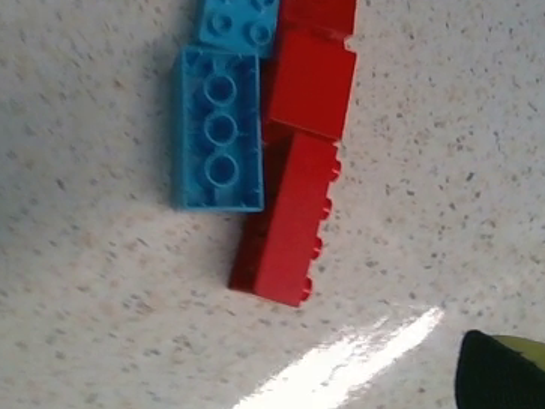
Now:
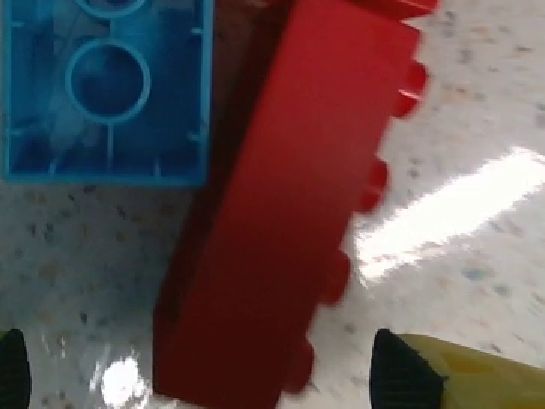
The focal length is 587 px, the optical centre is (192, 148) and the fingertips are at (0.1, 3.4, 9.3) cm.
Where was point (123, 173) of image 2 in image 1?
[230, 206]
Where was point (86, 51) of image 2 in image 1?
[214, 158]
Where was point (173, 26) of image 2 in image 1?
[243, 149]
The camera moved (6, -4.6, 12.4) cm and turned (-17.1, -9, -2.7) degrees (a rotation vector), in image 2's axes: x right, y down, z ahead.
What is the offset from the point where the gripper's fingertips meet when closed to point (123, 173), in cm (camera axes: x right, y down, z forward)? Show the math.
In image 1: (230, 206)
Lens distortion: small
With the camera's turn undone = (230, 206) rotated by (17.1, 9, 2.7) degrees = (328, 32)
Disparity in x = 328 - 123 = 205 px
Pixels from centre = 328 - 192 = 136 px
Depth = (focal length * move right - pixels from centre * move ahead) / disparity = (587 * 6 - 136 * 12.4) / 205 = (3522 - 1686.4) / 205 = 1835.6 / 205 = 9.0 cm
Right of the camera = (x - centre x) * depth / focal length = (123 - 192) * 9.0 / 587 = -1.1 cm
Down from the camera = (y - centre y) * depth / focal length = (173 - 148) * 9.0 / 587 = 0.4 cm
From the fingertips = (right, down, depth) - fingertips = (-1.1, 0.4, 9.0) - (0.1, 3.4, 9.3) = (-1.2, -3.0, -0.3) cm
Between the fingers? no
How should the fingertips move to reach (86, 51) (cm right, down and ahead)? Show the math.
In image 1: (214, 158)
Lens distortion: small
With the camera's turn undone = (214, 158) rotated by (17.1, 9, 2.7) degrees = (315, -20)
Disparity in x = 315 - 86 = 229 px
Pixels from centre = 315 - 192 = 123 px
Depth = (focal length * move right - pixels from centre * move ahead) / disparity = (587 * 6 - 123 * 12.4) / 229 = (3522 - 1525.2) / 229 = 1996.8 / 229 = 8.7 cm
Right of the camera = (x - centre x) * depth / focal length = (86 - 192) * 8.7 / 587 = -1.6 cm
Down from the camera = (y - centre y) * depth / focal length = (51 - 148) * 8.7 / 587 = -1.4 cm
From the fingertips = (right, down, depth) - fingertips = (-1.6, -1.4, 8.7) - (0.1, 3.4, 9.3) = (-1.7, -4.8, -0.6) cm
Between the fingers? no
